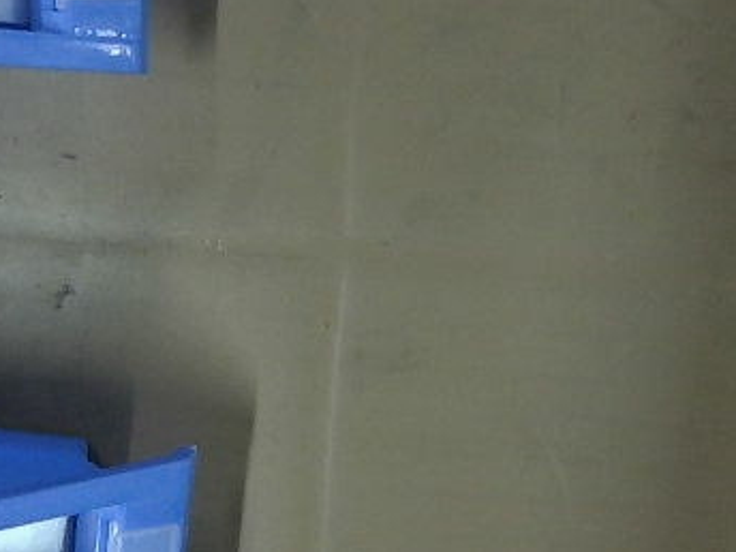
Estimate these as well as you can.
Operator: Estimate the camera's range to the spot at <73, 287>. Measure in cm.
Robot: 42.9 centimetres
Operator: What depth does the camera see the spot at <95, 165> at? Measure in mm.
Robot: 420 millimetres
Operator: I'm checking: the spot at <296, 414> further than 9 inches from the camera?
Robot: yes
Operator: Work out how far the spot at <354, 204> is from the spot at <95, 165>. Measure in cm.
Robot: 11.2 centimetres
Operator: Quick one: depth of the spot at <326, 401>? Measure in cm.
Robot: 44.3 centimetres
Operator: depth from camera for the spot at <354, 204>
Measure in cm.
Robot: 42.7 centimetres
